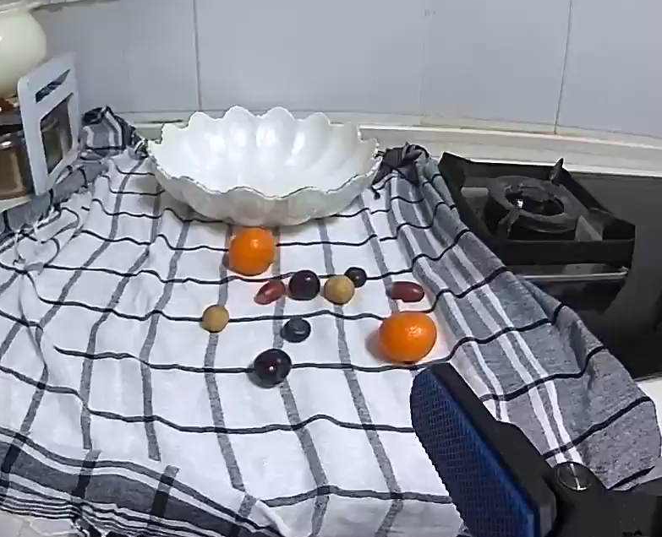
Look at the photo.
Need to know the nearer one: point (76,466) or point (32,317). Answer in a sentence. Comparing point (76,466) with point (32,317), the nearer to the camera is point (76,466).
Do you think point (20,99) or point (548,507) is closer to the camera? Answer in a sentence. Checking point (20,99) against point (548,507), the one with less depth is point (548,507).
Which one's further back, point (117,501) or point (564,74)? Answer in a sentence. Of the pair point (117,501) and point (564,74), the one farther out is point (564,74).
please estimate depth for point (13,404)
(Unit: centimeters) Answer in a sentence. Point (13,404) lies at roughly 32.3cm from the camera.
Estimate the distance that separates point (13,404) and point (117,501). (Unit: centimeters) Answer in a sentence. Going straight from point (13,404) to point (117,501) covers 12.0cm.
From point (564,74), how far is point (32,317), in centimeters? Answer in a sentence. The estimated distance from point (32,317) to point (564,74) is 82.9cm.
